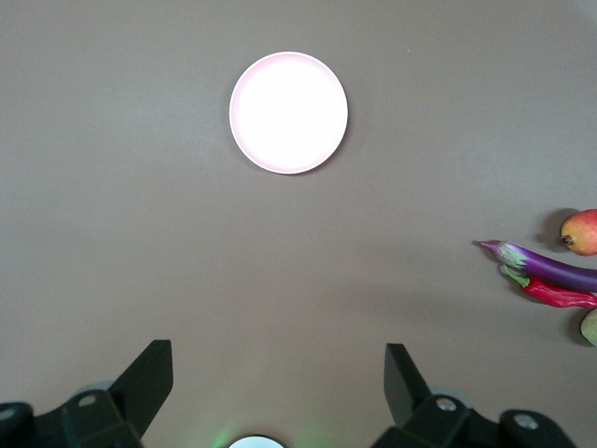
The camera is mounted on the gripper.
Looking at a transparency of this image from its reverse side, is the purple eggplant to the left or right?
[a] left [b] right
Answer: [a] left
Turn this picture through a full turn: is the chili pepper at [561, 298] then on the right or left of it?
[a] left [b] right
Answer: [b] right
